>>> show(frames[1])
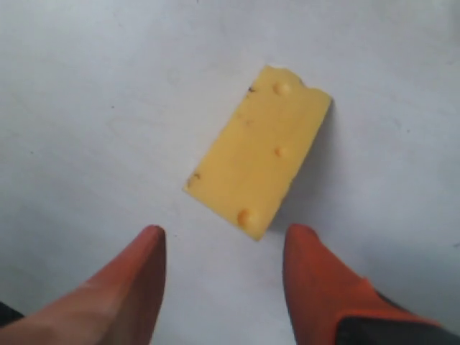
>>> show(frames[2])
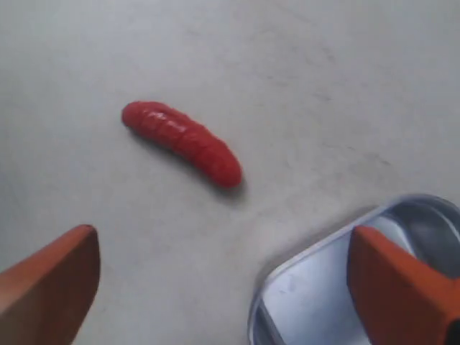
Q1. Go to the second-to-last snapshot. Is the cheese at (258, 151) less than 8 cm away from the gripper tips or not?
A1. yes

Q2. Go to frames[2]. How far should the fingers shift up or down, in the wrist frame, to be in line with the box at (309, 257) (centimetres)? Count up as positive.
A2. -9

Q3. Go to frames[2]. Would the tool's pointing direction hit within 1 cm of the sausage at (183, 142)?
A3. no

